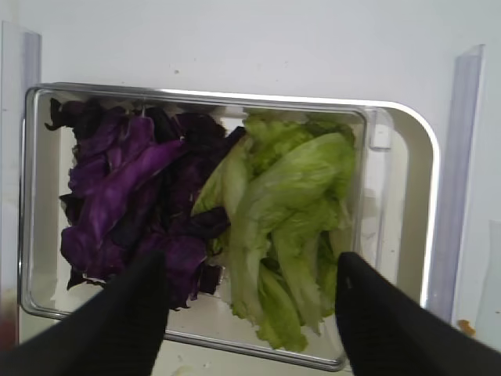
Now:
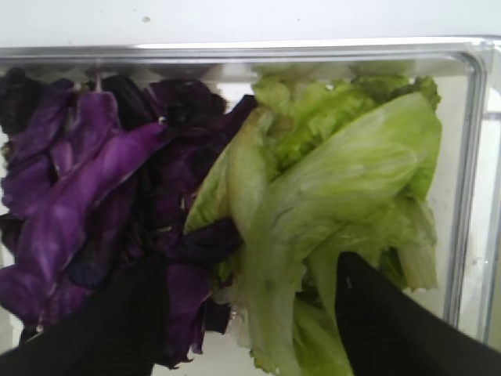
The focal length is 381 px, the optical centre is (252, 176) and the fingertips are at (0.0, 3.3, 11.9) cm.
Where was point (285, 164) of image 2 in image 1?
[258, 171]
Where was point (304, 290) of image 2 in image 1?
[267, 257]
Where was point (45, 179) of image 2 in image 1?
[101, 171]
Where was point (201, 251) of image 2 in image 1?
[201, 228]
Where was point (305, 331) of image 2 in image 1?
[267, 286]
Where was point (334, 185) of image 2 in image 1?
[285, 184]
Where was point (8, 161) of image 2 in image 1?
[76, 158]
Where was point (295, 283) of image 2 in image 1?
[261, 250]
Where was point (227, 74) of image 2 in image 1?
[227, 112]
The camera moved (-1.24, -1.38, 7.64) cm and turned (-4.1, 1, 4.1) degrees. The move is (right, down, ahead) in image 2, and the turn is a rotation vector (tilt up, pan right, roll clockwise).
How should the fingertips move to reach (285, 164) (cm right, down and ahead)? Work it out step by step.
Match in image 1: (258, 171)
Lens distortion: small
With the camera's turn undone = (258, 171) rotated by (4.1, -1, -4.1) degrees = (250, 144)
Shift in x = 250 − 285 = -35 px
Pixels from centre = 250 − 252 = -2 px
Depth = (focal length × move right − pixels from centre × move ahead) ÷ shift = (381 × (-1.24) − (-2) × 7.64) ÷ (-35) = (-472.44 − (-15.28)) ÷ (-35) = -457.16 ÷ (-35) = 13.1 cm
Right of the camera = (x − centre x) × depth ÷ focal length = (285 − 252) × 13.1 ÷ 381 = 1.1 cm
Down from the camera = (y − centre y) × depth ÷ focal length = (164 − 176) × 13.1 ÷ 381 = -0.4 cm
Offset = (right, down, depth) − fingertips = (1.1, -0.4, 13.1) − (0.0, 3.3, 11.9) = (1.1, -3.7, 1.2) cm
Between the fingers? no
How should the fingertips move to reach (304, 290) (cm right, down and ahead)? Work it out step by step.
Match in image 1: (267, 257)
Lens distortion: small
With the camera's turn undone = (267, 257) rotated by (4.1, -1, -4.1) degrees = (265, 228)
Shift in y = 228 − 290 = -62 px
Pixels from centre = 228 − 176 = 52 px
Depth = (focal length × move down − pixels from centre × move ahead) ÷ shift = (381 × (-1.38) − 52 × 7.64) ÷ (-62) = (-525.78 − 397.28) ÷ (-62) = -923.06 ÷ (-62) = 14.9 cm
Right of the camera = (x − centre x) × depth ÷ focal length = (304 − 252) × 14.9 ÷ 381 = 2.0 cm
Down from the camera = (y − centre y) × depth ÷ focal length = (290 − 176) × 14.9 ÷ 381 = 4.5 cm
Offset = (right, down, depth) − fingertips = (2.0, 4.5, 14.9) − (0.0, 3.3, 11.9) = (2.0, 1.2, 3.0) cm
Between the fingers? no
